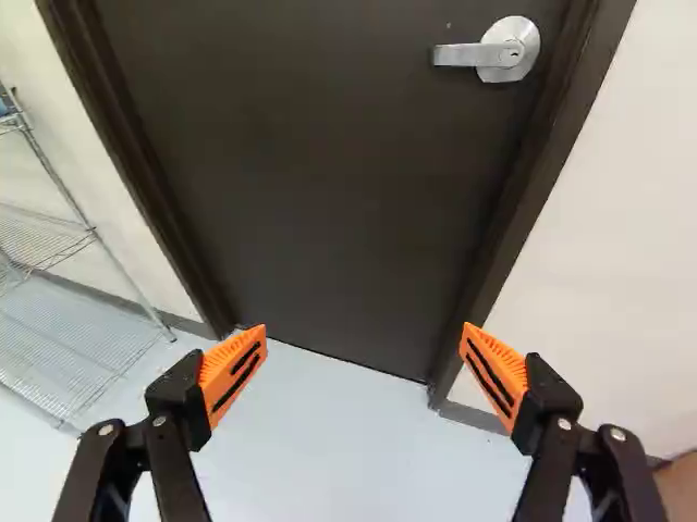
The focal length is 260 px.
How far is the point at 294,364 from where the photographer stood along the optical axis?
968 mm

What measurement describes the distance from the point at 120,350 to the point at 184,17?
1129 mm

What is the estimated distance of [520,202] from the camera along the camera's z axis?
16.11 inches

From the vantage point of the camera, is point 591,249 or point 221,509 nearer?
point 591,249

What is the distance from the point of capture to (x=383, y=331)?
2.695 ft

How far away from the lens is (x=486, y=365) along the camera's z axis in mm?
147

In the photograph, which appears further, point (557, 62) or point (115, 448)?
point (557, 62)

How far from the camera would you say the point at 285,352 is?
3.297 ft

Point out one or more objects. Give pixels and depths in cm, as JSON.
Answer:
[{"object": "door handle", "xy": [463, 56], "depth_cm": 36.9}, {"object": "shut door", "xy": [317, 185], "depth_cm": 57.9}]

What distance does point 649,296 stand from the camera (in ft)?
1.46

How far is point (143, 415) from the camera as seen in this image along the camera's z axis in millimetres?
824

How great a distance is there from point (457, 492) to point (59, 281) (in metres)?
1.86

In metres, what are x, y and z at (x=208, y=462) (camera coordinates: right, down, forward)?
(-0.423, 0.541, 0.726)

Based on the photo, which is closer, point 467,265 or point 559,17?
point 559,17

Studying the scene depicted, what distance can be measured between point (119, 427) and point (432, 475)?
0.84 metres

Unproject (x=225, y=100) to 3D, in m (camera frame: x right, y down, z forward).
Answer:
(-0.268, -0.352, 0.524)

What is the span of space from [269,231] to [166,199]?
0.912ft

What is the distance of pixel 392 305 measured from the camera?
73.3 cm
